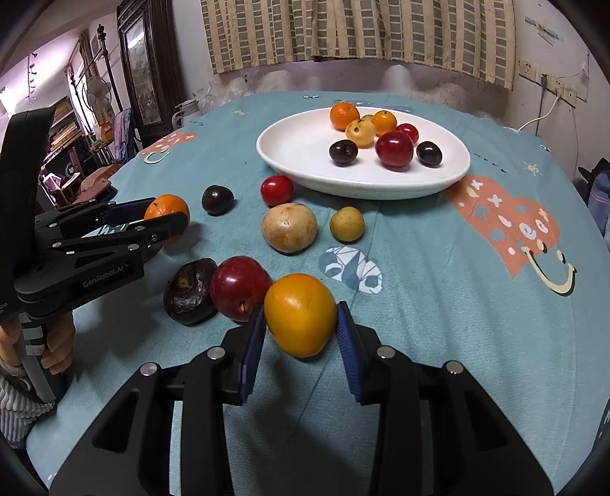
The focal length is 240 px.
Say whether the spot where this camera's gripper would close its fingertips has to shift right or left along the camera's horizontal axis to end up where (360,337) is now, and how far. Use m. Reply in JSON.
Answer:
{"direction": "right", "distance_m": 0.023}

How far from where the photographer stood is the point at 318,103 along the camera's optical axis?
1.456 feet

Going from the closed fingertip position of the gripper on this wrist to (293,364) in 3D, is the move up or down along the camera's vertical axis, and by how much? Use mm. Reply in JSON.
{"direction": "down", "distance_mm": 28}

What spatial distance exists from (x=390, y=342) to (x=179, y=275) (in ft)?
0.478

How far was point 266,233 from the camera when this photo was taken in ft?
0.557

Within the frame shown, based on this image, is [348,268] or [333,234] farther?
[333,234]

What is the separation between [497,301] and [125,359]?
273mm

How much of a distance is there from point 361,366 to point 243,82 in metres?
1.444

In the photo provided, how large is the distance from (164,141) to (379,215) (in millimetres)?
506

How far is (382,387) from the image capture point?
0.064 meters

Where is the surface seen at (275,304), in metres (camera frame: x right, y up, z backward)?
(-0.013, -0.026, -0.111)

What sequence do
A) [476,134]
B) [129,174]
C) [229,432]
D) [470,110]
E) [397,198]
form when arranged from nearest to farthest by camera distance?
[229,432] → [397,198] → [476,134] → [129,174] → [470,110]

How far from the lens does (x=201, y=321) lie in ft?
0.474

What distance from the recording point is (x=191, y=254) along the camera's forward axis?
0.188 meters

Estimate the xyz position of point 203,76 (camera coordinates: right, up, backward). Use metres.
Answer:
(-0.640, 1.114, -1.108)

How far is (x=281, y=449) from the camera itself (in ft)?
0.283

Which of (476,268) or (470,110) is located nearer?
(476,268)

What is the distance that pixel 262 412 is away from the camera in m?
0.102

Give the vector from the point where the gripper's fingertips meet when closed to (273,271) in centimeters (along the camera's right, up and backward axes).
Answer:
(-2.1, 2.1, -3.6)

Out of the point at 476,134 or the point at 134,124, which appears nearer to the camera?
the point at 476,134

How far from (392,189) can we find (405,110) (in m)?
0.350

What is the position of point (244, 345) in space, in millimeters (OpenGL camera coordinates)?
(-22, -37, -82)

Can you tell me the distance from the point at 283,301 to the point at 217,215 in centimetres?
14.5

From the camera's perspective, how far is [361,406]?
3.87 inches

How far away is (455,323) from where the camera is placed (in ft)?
0.390

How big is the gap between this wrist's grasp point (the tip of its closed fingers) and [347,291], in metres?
0.034

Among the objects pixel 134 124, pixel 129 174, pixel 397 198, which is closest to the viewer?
pixel 397 198
